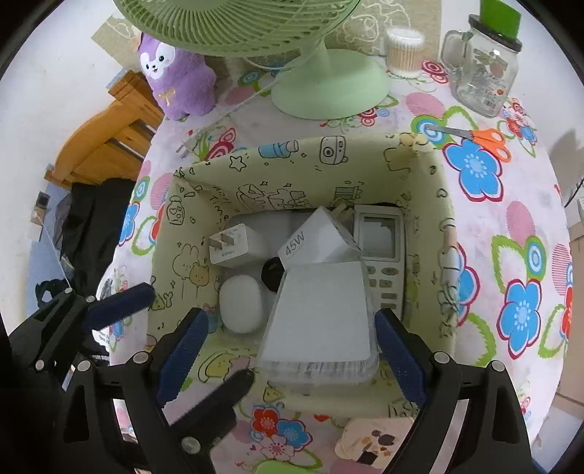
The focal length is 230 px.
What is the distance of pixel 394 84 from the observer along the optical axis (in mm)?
228

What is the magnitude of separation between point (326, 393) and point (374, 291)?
88 mm

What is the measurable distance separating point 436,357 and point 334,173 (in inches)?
4.91

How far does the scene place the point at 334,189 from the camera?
0.536ft

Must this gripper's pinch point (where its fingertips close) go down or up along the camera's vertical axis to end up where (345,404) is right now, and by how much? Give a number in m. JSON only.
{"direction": "down", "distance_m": 0.041}

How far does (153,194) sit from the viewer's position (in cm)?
31.2

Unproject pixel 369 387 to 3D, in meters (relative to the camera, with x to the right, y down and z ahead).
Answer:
(0.044, 0.076, 0.101)

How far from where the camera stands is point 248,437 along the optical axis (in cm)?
18.6

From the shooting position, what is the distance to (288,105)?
0.843 feet

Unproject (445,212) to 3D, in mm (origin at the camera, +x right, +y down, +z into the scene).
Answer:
(80, -19, 95)

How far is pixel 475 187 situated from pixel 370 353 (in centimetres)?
21.4

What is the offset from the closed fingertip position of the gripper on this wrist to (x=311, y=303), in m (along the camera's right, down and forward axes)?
(0.011, -0.004, 0.000)

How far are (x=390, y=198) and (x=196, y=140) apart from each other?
0.301 metres

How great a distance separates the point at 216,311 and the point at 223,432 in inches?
5.73

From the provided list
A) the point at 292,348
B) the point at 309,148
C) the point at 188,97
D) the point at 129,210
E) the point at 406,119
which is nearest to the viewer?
the point at 292,348

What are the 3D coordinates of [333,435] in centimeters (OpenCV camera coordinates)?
(4.3, 18.6, 16.4)

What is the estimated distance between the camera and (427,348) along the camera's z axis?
7.2cm

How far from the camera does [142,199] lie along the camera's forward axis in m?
0.320

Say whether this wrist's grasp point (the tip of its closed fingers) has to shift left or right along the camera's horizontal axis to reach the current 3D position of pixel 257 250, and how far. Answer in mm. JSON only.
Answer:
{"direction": "left", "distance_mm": 28}

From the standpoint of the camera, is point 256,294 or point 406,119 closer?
point 256,294

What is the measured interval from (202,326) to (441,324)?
119 millimetres

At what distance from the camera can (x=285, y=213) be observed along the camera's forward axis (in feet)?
0.719

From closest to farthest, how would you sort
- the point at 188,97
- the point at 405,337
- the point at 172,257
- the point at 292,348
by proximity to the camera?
the point at 405,337, the point at 292,348, the point at 172,257, the point at 188,97

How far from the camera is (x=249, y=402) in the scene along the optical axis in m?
0.197

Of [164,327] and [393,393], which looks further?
[164,327]

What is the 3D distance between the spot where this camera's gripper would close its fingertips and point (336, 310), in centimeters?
2.6

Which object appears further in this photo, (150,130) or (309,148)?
(150,130)
